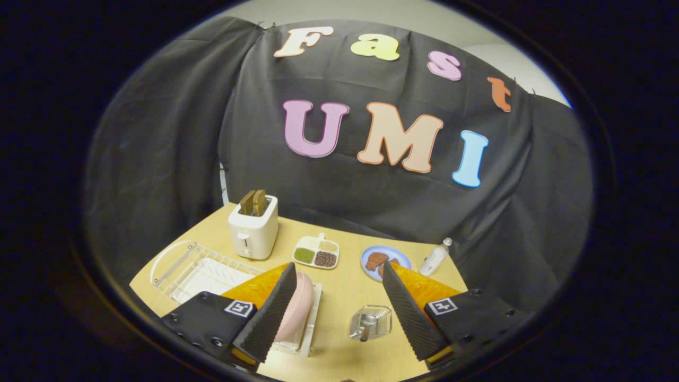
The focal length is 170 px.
Input: Find the real distance, not the image one, between point (312, 233) and point (355, 157).
A) 811 millimetres
B) 229 millimetres
C) 431 millimetres
Output: C
Input: Seen from the camera, which is farther off, point (379, 153) or point (234, 222)?
A) point (234, 222)
B) point (379, 153)
Output: B
Input: Which one's nearer, point (436, 275) or point (355, 157)?
A) point (436, 275)
B) point (355, 157)
Output: A
Input: distance from camera to point (295, 254)?
A) 308 millimetres
B) 1083 millimetres
C) 2030 millimetres
D) 577 millimetres
Output: D
